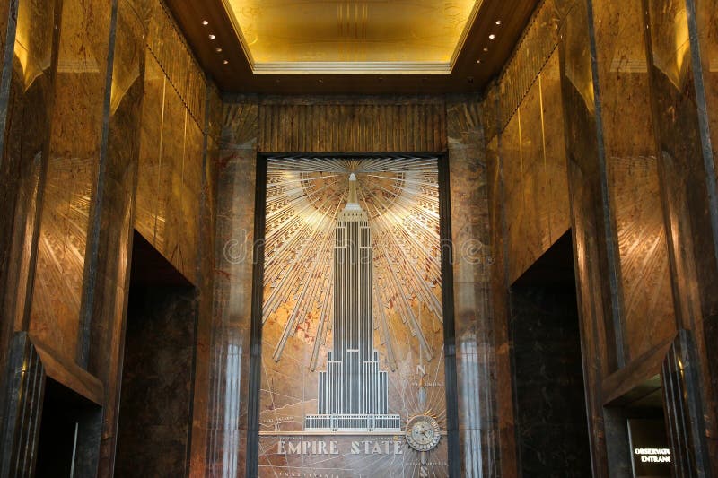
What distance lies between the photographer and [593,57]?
7.64m

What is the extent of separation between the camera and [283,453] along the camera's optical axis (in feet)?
34.6

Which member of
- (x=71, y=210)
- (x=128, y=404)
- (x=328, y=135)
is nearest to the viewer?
(x=71, y=210)

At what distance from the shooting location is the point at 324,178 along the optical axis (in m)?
11.7

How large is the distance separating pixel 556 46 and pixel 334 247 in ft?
13.3

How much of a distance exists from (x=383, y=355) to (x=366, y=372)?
306 mm

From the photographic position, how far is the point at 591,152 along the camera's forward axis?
7.54m

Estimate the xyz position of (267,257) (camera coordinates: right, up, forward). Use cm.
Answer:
(-120, -25, 1130)

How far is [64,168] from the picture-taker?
6.47m

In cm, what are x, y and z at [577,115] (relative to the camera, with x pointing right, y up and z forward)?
(200, 113, 792)

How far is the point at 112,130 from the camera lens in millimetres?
7434

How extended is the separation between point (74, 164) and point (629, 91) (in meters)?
4.39

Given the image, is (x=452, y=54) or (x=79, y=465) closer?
(x=79, y=465)

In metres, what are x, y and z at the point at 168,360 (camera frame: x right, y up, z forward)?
(-2.19, -1.39, 9.95)

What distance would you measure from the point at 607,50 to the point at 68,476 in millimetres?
5587

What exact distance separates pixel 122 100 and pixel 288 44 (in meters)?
4.05

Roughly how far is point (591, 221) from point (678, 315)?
5.95 feet

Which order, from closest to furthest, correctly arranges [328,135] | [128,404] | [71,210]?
[71,210], [128,404], [328,135]

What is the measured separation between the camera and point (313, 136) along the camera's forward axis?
11.7 m

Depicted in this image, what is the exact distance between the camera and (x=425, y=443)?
10555 millimetres

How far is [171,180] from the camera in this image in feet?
31.1

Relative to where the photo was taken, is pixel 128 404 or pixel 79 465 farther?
pixel 128 404
